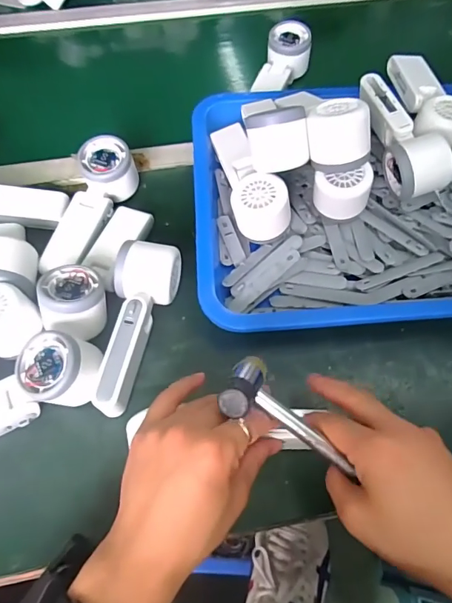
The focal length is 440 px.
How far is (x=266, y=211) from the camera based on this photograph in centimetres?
43.7

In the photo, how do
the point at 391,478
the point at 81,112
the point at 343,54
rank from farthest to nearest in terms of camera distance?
the point at 343,54, the point at 81,112, the point at 391,478

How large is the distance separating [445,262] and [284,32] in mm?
399

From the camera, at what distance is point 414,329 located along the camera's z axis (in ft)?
1.44

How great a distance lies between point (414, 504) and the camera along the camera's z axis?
261 mm

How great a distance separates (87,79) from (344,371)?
829mm

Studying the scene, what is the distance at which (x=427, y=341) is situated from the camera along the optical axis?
0.43 metres

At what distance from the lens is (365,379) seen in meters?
0.41

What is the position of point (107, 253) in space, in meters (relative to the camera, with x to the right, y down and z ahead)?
(-0.123, -0.049, 0.458)

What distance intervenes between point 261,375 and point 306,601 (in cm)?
39.9

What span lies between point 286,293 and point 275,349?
0.192 ft

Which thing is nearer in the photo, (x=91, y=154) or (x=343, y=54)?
(x=91, y=154)

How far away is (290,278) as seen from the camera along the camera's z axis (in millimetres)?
453

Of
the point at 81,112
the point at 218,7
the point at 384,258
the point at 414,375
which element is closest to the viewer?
the point at 414,375

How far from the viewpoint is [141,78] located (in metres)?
1.01

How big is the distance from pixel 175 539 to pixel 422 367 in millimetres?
277

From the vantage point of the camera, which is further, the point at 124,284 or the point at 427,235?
the point at 427,235

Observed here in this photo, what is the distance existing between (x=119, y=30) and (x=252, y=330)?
801 mm

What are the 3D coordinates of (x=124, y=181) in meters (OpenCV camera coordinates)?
(-0.115, -0.135, 0.499)

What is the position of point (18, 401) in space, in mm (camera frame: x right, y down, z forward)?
(-181, 87, 386)

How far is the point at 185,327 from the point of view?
17.46 inches

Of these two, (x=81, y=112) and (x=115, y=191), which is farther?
(x=81, y=112)

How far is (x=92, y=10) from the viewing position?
0.77m
